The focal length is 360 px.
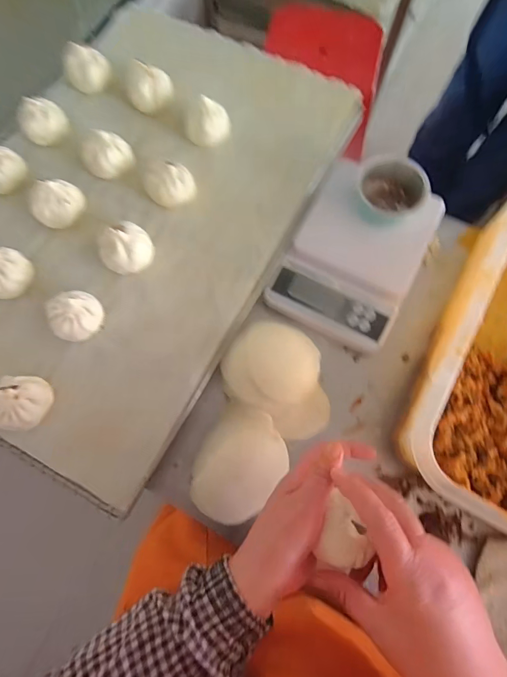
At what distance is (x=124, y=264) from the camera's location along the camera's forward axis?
394 mm

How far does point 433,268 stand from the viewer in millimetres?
470

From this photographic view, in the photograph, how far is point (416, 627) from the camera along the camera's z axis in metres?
0.216

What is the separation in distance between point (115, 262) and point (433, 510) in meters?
0.439

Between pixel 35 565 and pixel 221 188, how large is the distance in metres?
1.306

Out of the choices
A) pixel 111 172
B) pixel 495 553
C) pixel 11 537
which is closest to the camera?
pixel 495 553

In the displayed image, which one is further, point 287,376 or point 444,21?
point 444,21

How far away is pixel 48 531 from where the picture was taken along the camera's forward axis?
117.2 centimetres

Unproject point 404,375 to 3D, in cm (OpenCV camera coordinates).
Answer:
(18.5, 4.5, 44.0)

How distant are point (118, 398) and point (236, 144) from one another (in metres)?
0.356

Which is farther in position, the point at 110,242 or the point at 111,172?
the point at 111,172

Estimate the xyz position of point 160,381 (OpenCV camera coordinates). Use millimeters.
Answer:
(-101, 47, 392)

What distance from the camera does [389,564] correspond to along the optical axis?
0.227 metres

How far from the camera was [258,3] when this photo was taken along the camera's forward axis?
1.388 m

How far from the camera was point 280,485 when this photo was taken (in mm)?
291

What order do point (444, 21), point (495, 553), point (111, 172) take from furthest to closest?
1. point (444, 21)
2. point (111, 172)
3. point (495, 553)

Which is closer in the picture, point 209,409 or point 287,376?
point 287,376

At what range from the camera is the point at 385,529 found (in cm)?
23.0

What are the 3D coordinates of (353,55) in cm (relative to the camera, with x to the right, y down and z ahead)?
(25.0, -70.5, 89.7)

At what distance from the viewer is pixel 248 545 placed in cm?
27.3

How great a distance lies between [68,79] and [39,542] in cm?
129.1

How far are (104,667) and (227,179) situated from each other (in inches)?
19.04

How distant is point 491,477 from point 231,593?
11.65 inches
